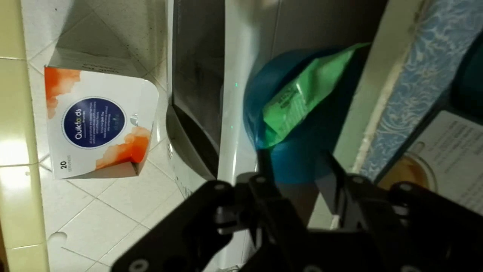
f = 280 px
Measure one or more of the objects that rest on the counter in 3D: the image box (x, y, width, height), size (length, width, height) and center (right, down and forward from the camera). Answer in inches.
- white orange cardboard box: [45, 48, 113, 131], [5.5, 4.2, 5.1], [-7.5, -1.3, 14.7] in

